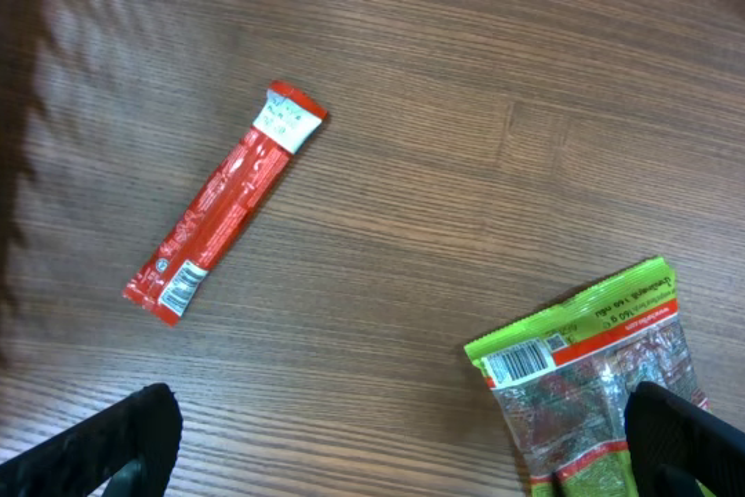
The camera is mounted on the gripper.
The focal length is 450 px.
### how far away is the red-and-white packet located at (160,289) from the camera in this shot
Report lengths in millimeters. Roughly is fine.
253 mm

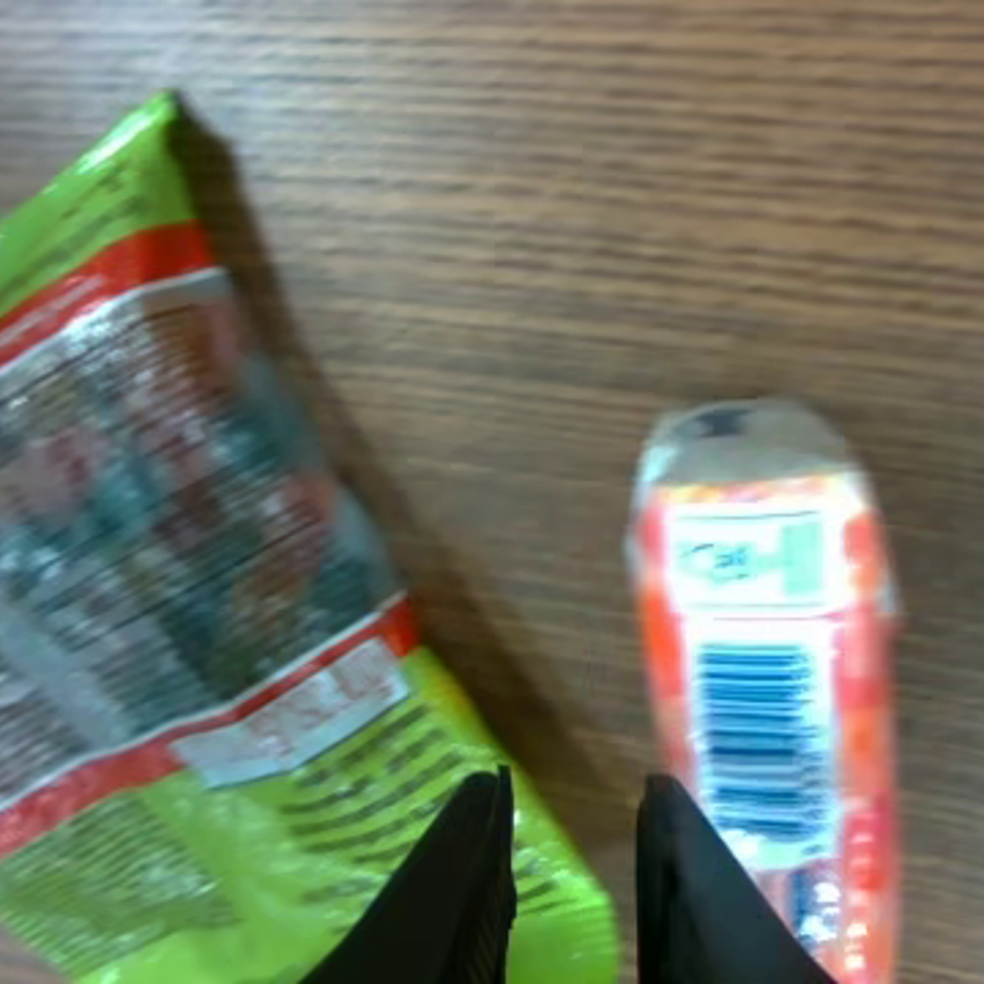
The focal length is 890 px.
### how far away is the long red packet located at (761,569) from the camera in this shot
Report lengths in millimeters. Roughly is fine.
94 mm

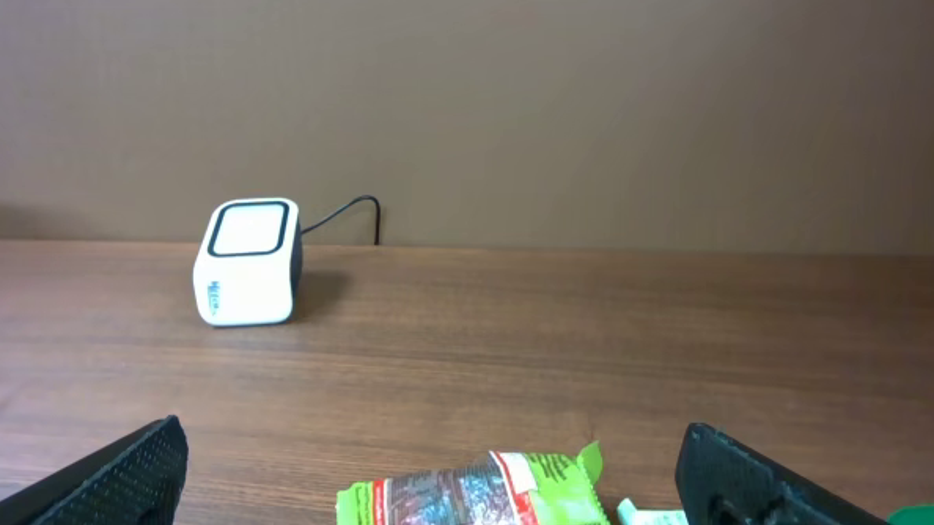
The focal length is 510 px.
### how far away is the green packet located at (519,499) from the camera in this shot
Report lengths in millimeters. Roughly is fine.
240 mm

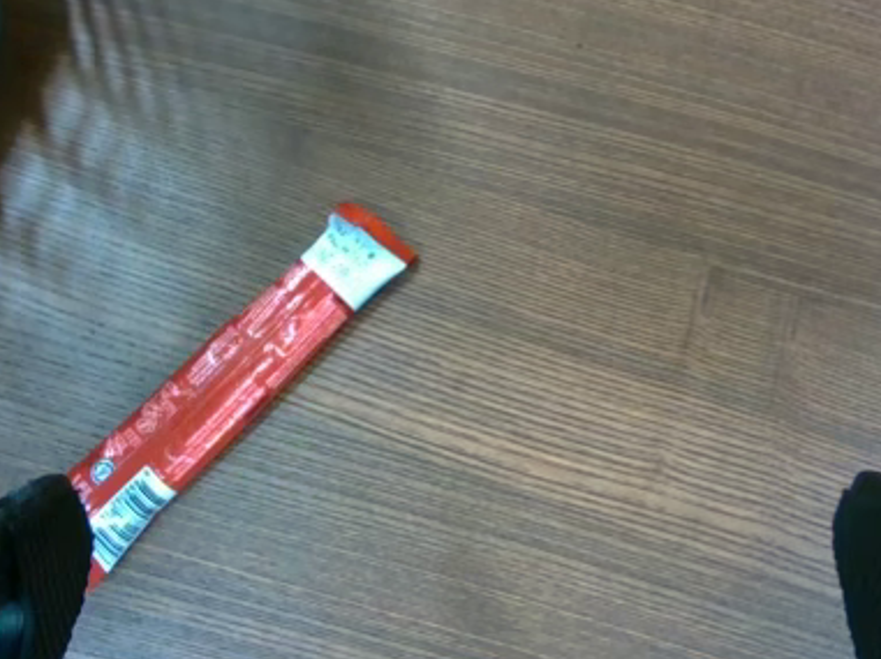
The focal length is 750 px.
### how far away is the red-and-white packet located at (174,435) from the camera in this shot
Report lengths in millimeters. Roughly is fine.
246 mm

